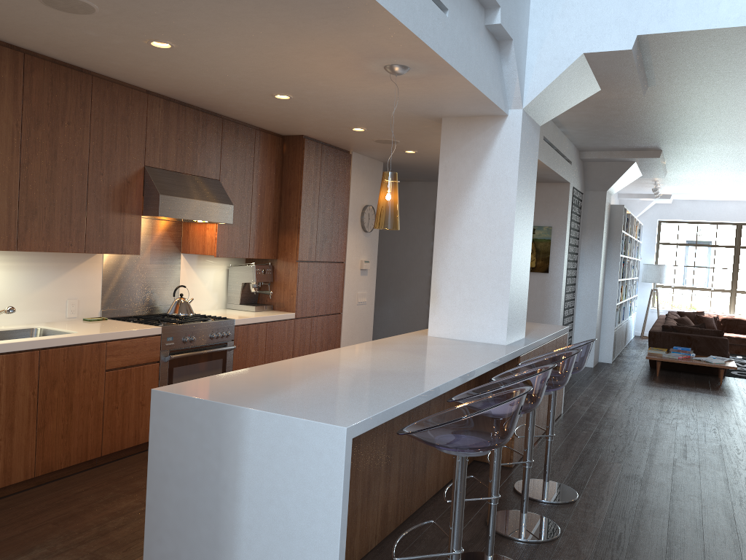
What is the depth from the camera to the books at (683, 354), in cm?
931.7
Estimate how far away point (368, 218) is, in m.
7.121
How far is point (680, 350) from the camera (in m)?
9.303
